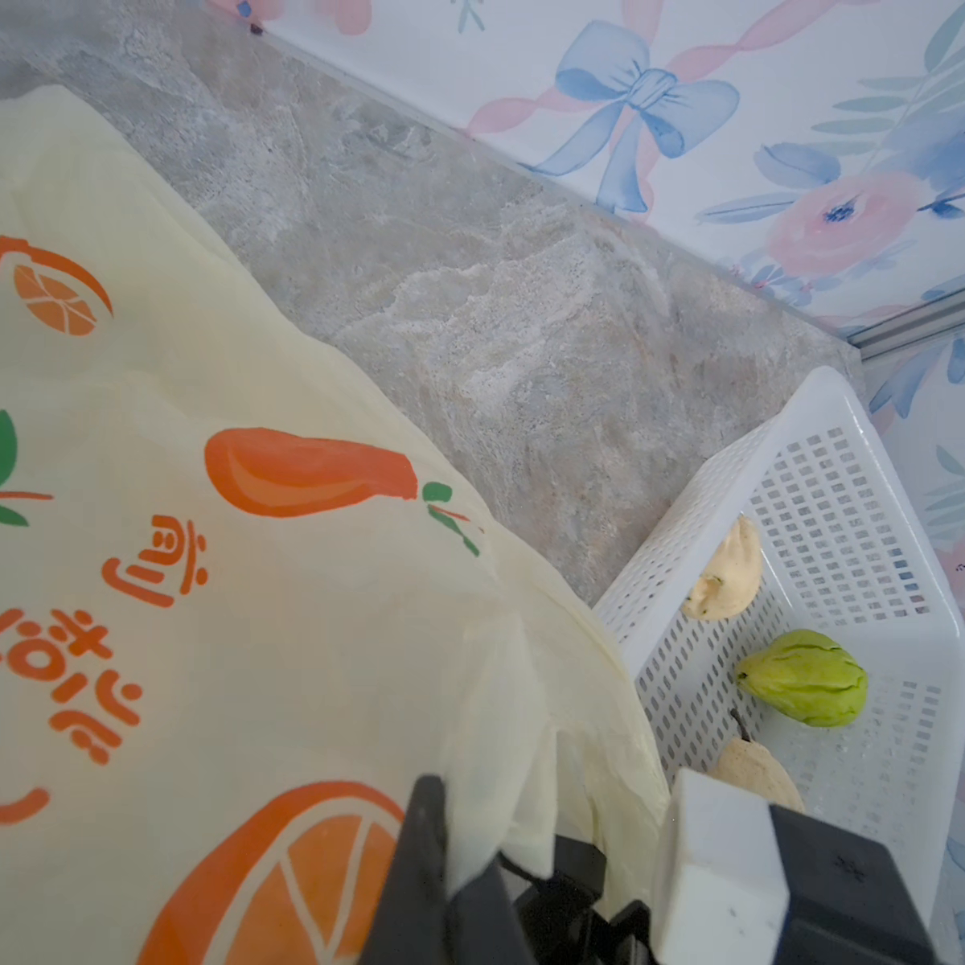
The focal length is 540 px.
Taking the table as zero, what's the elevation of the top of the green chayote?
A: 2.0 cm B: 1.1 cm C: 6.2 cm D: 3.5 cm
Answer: C
